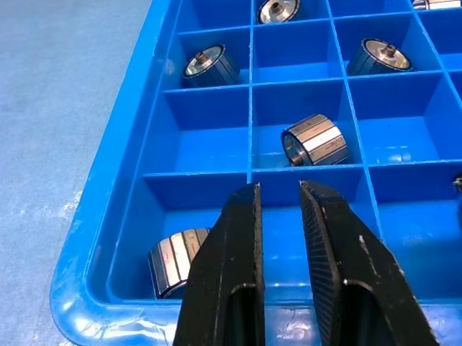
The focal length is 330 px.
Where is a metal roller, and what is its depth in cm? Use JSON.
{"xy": [312, 141], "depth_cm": 16.5}
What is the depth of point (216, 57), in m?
0.20
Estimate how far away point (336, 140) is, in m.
0.17
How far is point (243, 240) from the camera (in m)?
0.07
